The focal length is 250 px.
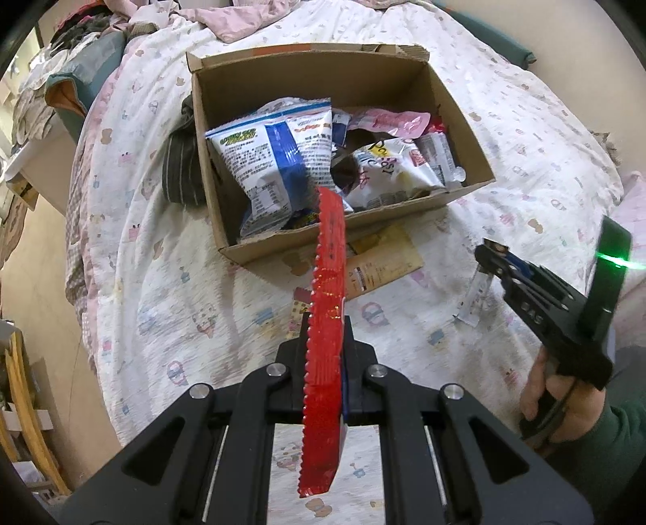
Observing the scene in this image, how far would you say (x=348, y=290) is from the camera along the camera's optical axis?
0.776 feet

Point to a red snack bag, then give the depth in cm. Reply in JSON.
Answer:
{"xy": [328, 283], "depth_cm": 7.9}

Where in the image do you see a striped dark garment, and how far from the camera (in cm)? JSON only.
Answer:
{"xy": [180, 170], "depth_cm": 22.9}

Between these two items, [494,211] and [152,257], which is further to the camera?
[494,211]

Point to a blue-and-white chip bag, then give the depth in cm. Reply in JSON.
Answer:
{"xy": [275, 162], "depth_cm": 15.6}

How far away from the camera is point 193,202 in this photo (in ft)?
0.83

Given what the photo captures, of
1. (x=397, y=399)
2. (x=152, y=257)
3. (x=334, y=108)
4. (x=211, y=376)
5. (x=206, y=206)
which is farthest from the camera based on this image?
(x=334, y=108)

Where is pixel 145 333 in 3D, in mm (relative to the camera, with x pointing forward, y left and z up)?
(198, 184, -76)

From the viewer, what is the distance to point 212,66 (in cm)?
16.2

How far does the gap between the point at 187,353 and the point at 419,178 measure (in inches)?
10.42

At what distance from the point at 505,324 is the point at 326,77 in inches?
13.69

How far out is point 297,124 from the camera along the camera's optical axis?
6.78 inches

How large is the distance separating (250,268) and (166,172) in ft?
0.47

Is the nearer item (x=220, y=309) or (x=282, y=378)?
(x=282, y=378)

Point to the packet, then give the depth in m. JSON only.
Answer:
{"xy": [475, 297], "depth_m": 0.214}

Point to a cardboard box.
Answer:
[468,186]

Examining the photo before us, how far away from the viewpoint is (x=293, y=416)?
0.07 m

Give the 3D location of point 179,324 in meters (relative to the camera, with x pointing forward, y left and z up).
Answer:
(0.208, 0.142, -0.064)

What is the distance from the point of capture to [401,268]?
0.25 m

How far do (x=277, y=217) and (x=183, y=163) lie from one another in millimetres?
152

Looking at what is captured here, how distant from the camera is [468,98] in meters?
0.38

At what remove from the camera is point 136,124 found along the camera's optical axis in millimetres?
248

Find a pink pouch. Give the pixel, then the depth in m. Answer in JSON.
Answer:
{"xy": [388, 119], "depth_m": 0.260}
